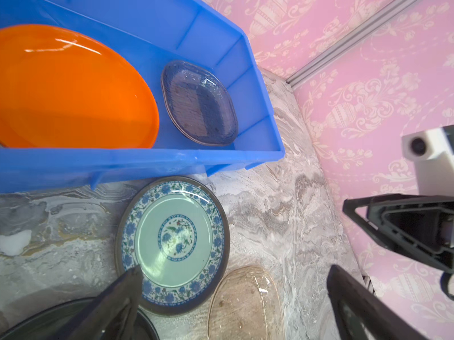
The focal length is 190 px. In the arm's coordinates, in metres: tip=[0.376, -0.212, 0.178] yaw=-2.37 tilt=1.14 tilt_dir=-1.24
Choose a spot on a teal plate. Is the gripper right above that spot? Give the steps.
Teal plate: at (173, 231)
Where the gripper would land: (128, 276)
Gap right in the picture ~ 0.042 m
Gap up in the picture ~ 0.047 m
Picture right, in the arm's axes = (cos(yaw), sin(yaw)) = (cos(-2.37), sin(-2.37)) = (-0.717, -0.697)
Picture up, in the arm's axes = (-sin(yaw), cos(yaw)) = (0.697, -0.717)
Move = gap right * picture right + gap up * picture up = 0.042 * (-0.717, -0.697) + 0.047 * (0.697, -0.717) = (0.003, -0.063) m
Goal = tip + move = (0.376, -0.212) + (0.003, -0.063) = (0.379, -0.275) m
Distance to move = sqrt(0.003**2 + (-0.063)**2) = 0.063 m
Lined up (within 0.02 m)? 0.063 >= 0.02, so no
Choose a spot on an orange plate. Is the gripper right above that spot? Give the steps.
Orange plate: at (54, 91)
Where the gripper would land: (128, 276)
Gap right in the picture ~ -0.115 m
Gap up in the picture ~ 0.153 m
Picture right, in the arm's axes = (cos(yaw), sin(yaw)) = (cos(-2.37), sin(-2.37)) = (-0.717, -0.697)
Picture up, in the arm's axes = (-sin(yaw), cos(yaw)) = (0.697, -0.717)
Move = gap right * picture right + gap up * picture up = -0.115 * (-0.717, -0.697) + 0.153 * (0.697, -0.717) = (0.189, -0.030) m
Goal = tip + move = (0.376, -0.212) + (0.189, -0.030) = (0.565, -0.242) m
Distance to move = sqrt(0.189**2 + (-0.030)**2) = 0.191 m
Lined up (within 0.02 m)? 0.191 >= 0.02, so no
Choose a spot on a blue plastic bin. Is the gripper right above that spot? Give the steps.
Blue plastic bin: at (156, 32)
Where the gripper would land: (128, 276)
Gap right in the picture ~ -0.048 m (as if seen from straight overhead; perspective puts the point's pixel right of the landing spot)
Gap up in the picture ~ 0.318 m
Picture right, in the arm's axes = (cos(yaw), sin(yaw)) = (cos(-2.37), sin(-2.37)) = (-0.717, -0.697)
Picture up, in the arm's axes = (-sin(yaw), cos(yaw)) = (0.697, -0.717)
Move = gap right * picture right + gap up * picture up = -0.048 * (-0.717, -0.697) + 0.318 * (0.697, -0.717) = (0.256, -0.195) m
Goal = tip + move = (0.376, -0.212) + (0.256, -0.195) = (0.632, -0.407) m
Distance to move = sqrt(0.256**2 + (-0.195)**2) = 0.322 m
Lined up (within 0.02 m)? 0.322 >= 0.02, so no
